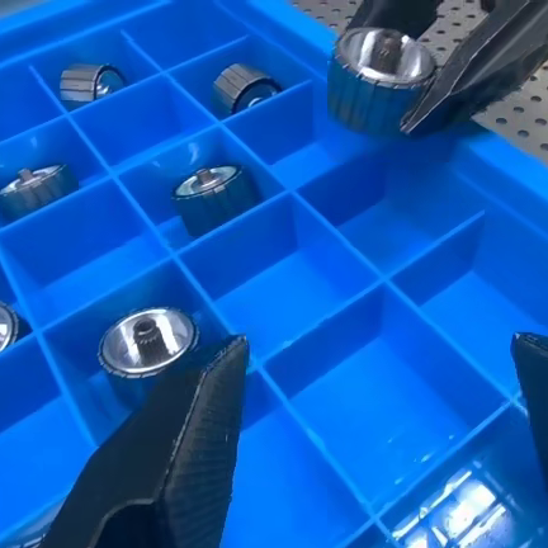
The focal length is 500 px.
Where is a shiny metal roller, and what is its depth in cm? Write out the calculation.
Location: (382, 70)
Endpoints: (330, 65), (420, 95)
Span in the image = √((420 − 330)² + (95 − 65)²) = 95 px
True span ≈ 3.2 cm
Distance from the camera = focal length × true span / span in the image = 500 × 3.2 / 95 = 16.8 cm
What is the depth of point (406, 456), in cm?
16.4
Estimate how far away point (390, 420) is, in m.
0.17
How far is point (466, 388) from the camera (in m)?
0.16
